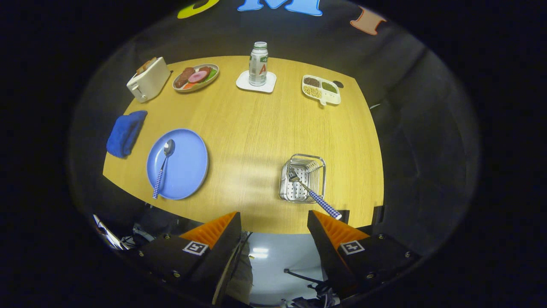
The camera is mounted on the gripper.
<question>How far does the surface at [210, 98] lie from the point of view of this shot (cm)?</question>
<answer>38.5 centimeters</answer>
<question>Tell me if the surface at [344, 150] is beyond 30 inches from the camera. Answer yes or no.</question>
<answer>no</answer>
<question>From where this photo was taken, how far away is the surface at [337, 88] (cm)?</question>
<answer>45.5 centimeters</answer>
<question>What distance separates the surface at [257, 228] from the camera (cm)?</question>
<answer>28.6 centimeters</answer>
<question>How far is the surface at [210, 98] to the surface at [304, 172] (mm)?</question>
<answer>400 millimeters</answer>
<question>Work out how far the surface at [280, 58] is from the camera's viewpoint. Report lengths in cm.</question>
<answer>51.2 centimeters</answer>
